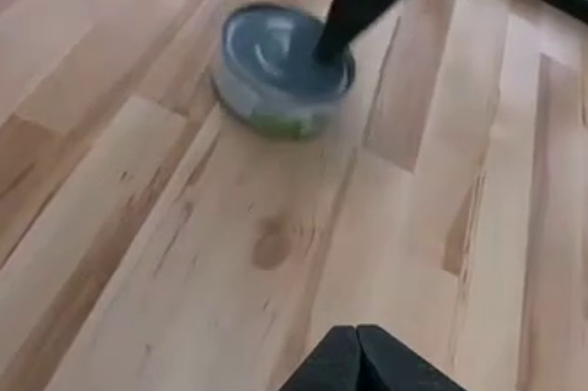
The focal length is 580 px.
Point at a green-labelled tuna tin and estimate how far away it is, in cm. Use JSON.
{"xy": [278, 89], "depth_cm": 33.9}
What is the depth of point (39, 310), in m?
0.252
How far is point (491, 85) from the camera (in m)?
0.460
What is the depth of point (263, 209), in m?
0.321
